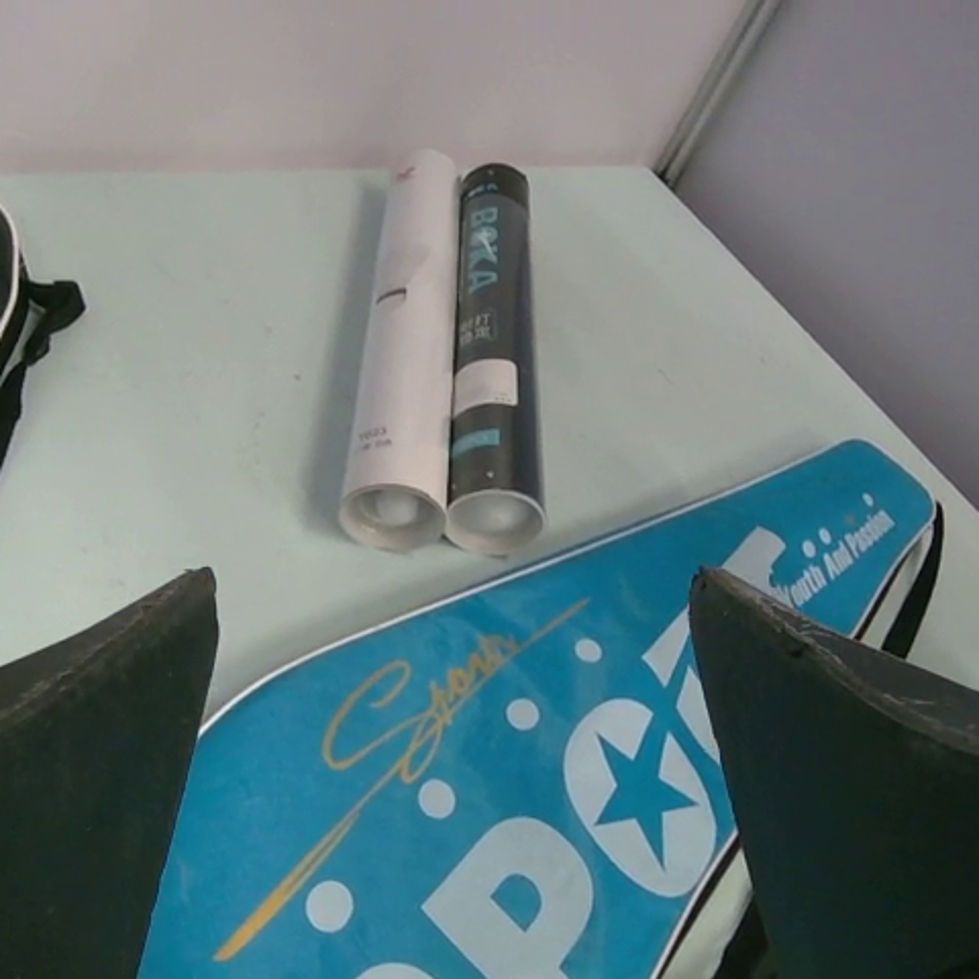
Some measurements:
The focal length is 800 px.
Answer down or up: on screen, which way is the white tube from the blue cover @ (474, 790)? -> up
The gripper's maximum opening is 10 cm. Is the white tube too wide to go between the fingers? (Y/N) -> N
